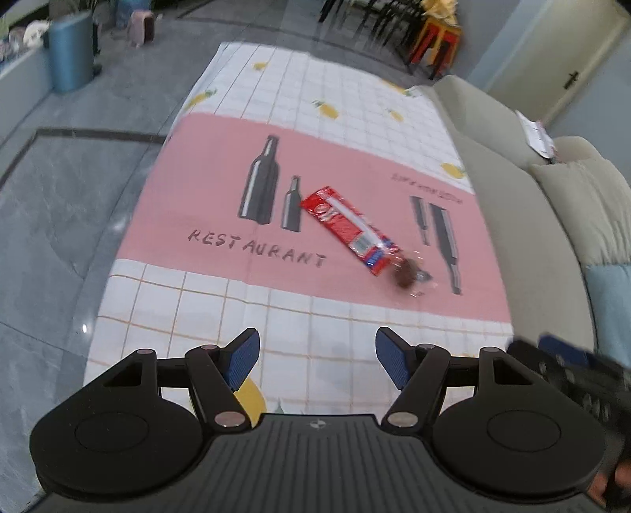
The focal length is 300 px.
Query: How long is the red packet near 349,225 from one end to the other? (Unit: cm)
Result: 13.7 centimeters
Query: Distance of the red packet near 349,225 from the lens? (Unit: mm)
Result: 382 millimeters
